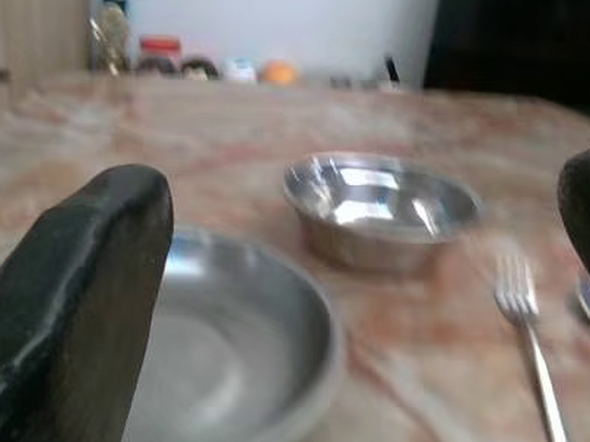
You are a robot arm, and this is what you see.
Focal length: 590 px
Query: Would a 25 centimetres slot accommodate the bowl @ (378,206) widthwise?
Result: yes
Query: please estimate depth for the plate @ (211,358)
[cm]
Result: The plate @ (211,358) sits about 28.6 centimetres away.
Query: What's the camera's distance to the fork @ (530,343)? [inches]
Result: Around 12.6 inches.
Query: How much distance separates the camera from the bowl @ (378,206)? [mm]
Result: Approximately 439 millimetres.
